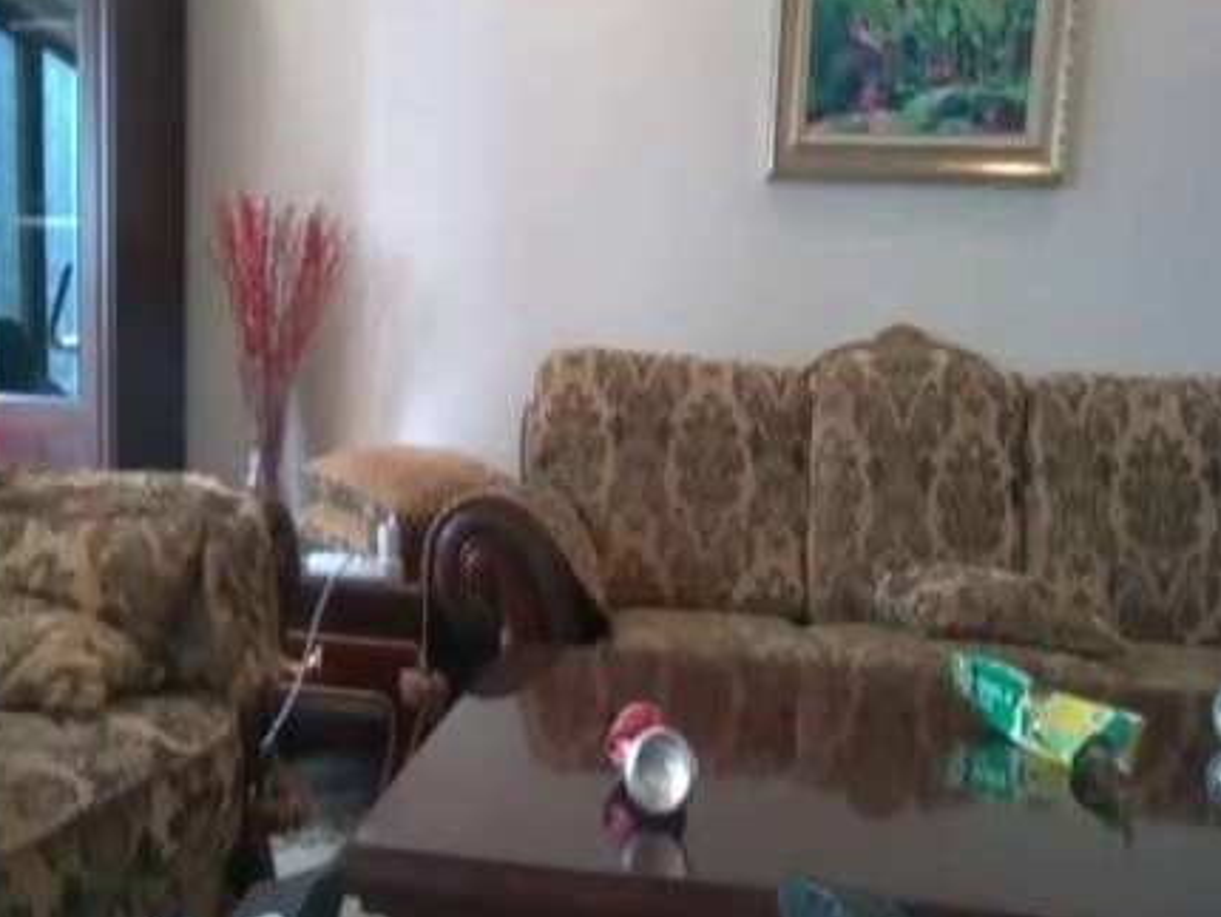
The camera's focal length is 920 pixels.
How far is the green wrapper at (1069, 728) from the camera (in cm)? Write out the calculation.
Real span ≈ 21.9 cm
Edge pixels: (952, 682), (1134, 753)
Span in pixels = √((1134 - 952)² + (753 - 682)²) = 195 px
Depth = focal length · real span / span in pixels = 920 · 21.9 / 195 = 103.3 cm
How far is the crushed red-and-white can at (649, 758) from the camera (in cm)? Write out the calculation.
Real span ≈ 5.5 cm
Edge pixels: (622, 773), (685, 741)
Span in pixels = √((685 - 622)² + (773 - 741)²) = 71 px
Depth = focal length · real span / span in pixels = 920 · 5.5 / 71 = 71.3 cm
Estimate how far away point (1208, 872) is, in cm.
69.9
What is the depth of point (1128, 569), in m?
2.219
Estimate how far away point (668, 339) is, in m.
2.708
